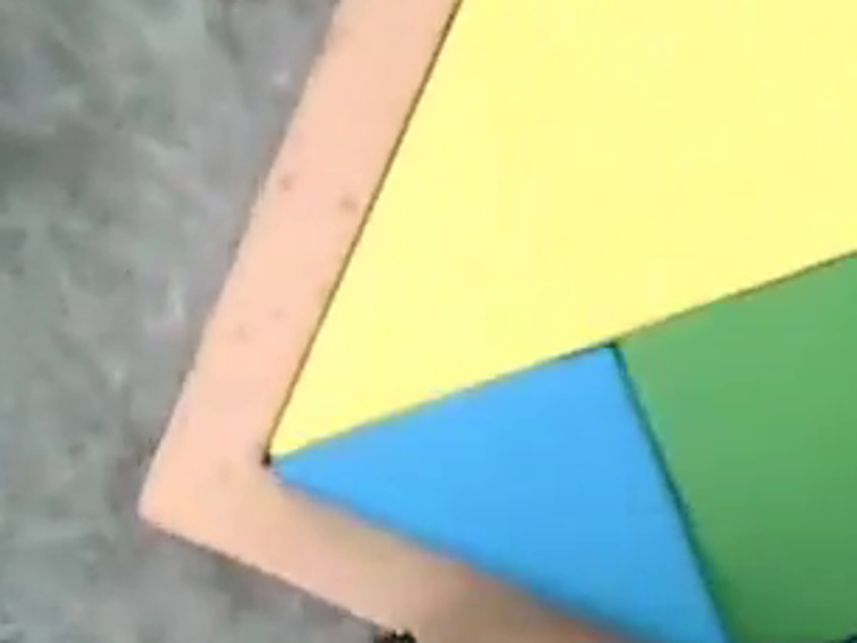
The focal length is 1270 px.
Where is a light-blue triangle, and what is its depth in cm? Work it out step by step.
Location: (526, 475)
Edges: (502, 576), (607, 349)
Span in the image = sqrt((607 - 502)^2 + (576 - 349)^2) = 250 px
Actual span ≈ 2.5 cm
Distance = focal length * actual span / span in the image = 1270 * 2.5 / 250 = 12.7 cm
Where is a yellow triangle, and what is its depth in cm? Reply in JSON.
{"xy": [675, 110], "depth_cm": 11.8}
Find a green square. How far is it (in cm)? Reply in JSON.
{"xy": [844, 414], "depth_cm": 12.2}
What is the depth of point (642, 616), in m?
0.126
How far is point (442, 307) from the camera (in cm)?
12.2
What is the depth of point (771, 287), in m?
0.120
